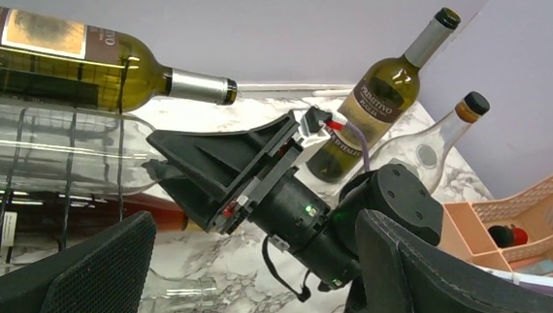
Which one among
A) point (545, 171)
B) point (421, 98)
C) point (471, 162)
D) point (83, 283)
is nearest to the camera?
point (83, 283)

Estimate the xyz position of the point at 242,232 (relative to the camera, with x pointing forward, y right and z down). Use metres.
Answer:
(0.526, -0.044, 0.095)

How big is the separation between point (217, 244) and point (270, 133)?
7.74 inches

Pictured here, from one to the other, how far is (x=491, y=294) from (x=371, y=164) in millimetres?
492

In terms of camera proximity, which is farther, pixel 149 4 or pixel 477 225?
pixel 477 225

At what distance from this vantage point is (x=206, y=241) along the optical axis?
0.496m

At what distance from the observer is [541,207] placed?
749 mm

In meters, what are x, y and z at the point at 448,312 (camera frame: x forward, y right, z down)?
(0.078, 0.032, 0.029)

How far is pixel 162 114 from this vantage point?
60.1 centimetres

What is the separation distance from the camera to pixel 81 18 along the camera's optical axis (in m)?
0.493

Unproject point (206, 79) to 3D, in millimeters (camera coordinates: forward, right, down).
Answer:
(421, -71, -76)

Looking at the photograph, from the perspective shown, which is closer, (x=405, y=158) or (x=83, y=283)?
(x=83, y=283)

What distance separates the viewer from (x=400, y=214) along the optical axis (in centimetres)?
29.8

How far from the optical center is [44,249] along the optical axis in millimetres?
400

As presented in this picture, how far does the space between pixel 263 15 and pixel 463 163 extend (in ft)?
1.779

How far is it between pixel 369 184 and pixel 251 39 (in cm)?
40.1

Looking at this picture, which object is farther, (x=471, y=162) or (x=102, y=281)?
(x=471, y=162)

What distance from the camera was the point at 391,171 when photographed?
0.326m

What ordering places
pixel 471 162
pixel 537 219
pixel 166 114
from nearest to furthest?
pixel 166 114 < pixel 537 219 < pixel 471 162

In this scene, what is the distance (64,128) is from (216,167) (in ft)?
0.460

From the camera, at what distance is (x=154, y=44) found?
1.871 ft

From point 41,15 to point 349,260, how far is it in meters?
0.331

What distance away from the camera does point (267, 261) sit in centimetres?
48.0
